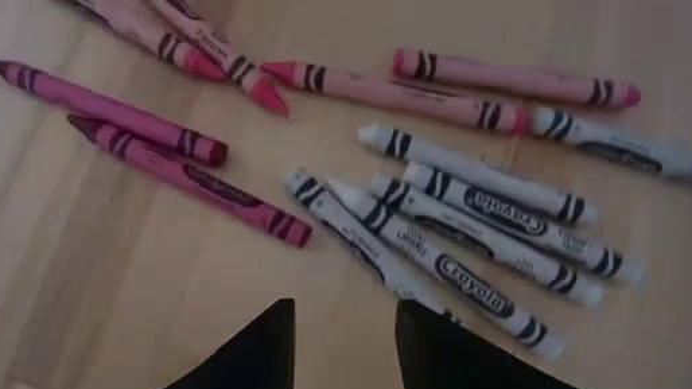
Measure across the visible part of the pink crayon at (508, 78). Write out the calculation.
Real size ≈ 8.5 cm
Opposite edges: (395, 61), (640, 99)
Size in the image = √((640 - 395)² + (99 - 61)²) = 248 px
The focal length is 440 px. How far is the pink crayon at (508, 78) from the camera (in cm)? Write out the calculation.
Distance = focal length × real size / size in the image = 440 × 8.5 / 248 = 15.1 cm
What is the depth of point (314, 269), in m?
0.14
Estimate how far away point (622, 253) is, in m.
0.15
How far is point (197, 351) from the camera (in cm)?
14.1
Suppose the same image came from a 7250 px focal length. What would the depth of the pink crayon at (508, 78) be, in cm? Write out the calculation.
Distance = focal length × real size / size in the image = 7250 × 8.5 / 248 = 248.5 cm
